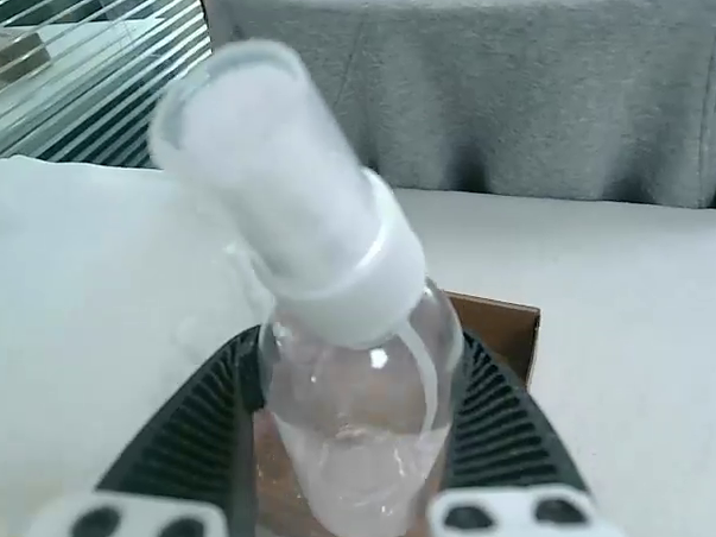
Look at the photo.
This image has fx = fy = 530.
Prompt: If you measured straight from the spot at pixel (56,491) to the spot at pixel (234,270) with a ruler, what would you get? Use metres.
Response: My estimate is 0.226 meters.

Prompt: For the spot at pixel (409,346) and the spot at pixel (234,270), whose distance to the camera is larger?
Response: My answer is the spot at pixel (234,270).

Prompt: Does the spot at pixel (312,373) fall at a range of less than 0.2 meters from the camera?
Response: yep

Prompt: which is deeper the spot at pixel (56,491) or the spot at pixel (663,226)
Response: The more distant is the spot at pixel (663,226).

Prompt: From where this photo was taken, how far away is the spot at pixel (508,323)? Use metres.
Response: I'd say 0.362 meters.

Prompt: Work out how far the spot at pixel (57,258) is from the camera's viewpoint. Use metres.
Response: Depth: 0.542 meters.

